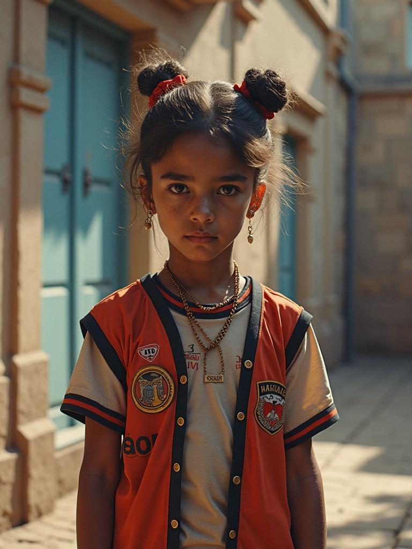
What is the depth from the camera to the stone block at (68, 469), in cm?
406.2
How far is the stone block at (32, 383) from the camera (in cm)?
367.0
